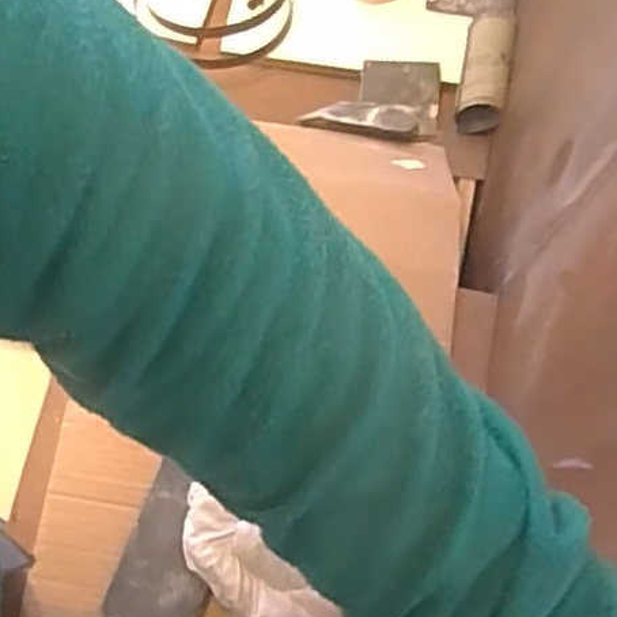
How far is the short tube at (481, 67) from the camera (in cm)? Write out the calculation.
Opposite edges: (495, 14), (474, 135)
Physical span ≈ 15.6 cm
Apparent span = √((495 − 474)² + (135 − 14)²) = 123 px
Focal length ≈ 870 px
Distance from the camera = focal length × physical span ÷ apparent span = 870 × 15.6 ÷ 123 = 110.3 cm
